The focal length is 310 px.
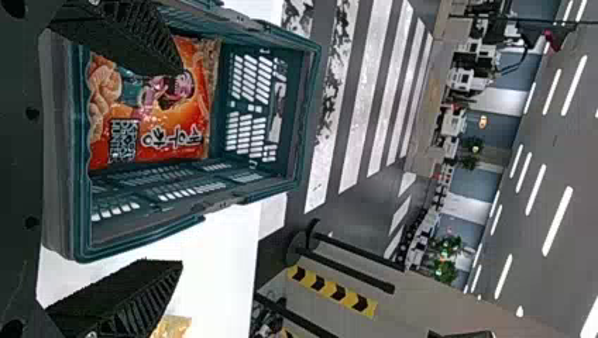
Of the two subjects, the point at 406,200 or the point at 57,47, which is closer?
the point at 57,47

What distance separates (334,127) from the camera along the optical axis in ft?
9.16

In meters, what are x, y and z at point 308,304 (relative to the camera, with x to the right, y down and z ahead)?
(0.077, 1.182, 2.615)

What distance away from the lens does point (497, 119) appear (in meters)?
12.45

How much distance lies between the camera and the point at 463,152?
12829 mm

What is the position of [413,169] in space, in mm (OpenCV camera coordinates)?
(2382, 45, 6343)

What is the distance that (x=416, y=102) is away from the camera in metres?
5.70

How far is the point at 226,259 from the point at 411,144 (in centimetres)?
619.2

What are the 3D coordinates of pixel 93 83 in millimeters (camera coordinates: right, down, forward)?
(-193, -79, 285)

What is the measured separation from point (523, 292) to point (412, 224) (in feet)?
16.05

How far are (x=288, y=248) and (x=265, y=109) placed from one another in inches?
87.36

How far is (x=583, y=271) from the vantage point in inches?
148.21

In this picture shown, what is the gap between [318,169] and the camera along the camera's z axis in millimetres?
2711

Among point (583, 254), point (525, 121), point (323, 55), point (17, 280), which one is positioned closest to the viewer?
point (17, 280)

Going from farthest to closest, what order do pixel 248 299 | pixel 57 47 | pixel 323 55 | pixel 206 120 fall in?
pixel 323 55 > pixel 248 299 > pixel 206 120 > pixel 57 47

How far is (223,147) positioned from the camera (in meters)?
0.51

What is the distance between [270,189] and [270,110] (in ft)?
0.42

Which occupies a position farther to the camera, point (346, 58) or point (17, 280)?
point (346, 58)

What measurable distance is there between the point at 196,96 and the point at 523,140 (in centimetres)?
1257.1

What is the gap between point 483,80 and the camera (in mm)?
8349

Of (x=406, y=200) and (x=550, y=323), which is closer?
(x=550, y=323)

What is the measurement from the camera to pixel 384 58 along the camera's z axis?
3.48 metres

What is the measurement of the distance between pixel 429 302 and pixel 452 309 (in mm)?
175
